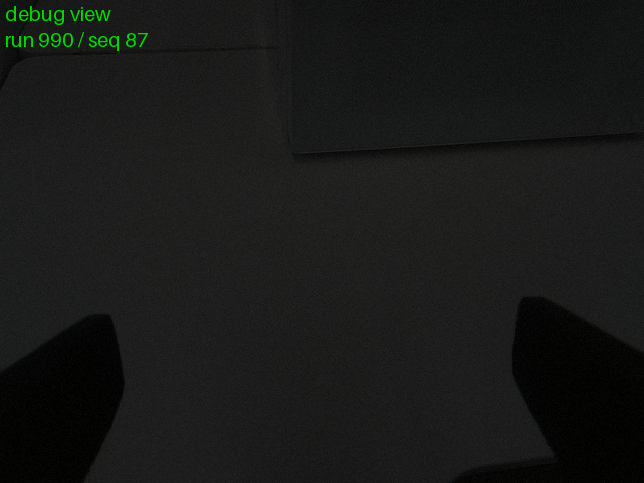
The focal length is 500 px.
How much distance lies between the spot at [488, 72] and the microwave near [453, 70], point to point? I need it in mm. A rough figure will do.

approximately 38 millimeters

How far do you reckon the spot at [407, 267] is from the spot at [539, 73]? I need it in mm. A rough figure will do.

approximately 242 millimeters

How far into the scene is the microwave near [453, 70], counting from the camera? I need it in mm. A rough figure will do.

approximately 488 millimeters

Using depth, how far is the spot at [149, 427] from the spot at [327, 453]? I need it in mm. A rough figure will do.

approximately 130 millimeters

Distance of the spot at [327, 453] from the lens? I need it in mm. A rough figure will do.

approximately 354 millimeters

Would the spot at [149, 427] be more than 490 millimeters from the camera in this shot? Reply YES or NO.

NO

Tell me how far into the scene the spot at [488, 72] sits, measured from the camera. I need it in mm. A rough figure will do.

approximately 497 millimeters

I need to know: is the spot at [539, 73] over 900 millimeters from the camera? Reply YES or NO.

NO

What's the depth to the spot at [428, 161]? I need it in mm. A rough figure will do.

approximately 564 millimeters

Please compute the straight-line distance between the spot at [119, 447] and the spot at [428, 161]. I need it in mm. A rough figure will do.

approximately 407 millimeters

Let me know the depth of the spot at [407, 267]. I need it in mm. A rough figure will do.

approximately 465 millimeters

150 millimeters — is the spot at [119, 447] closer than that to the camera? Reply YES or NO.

NO

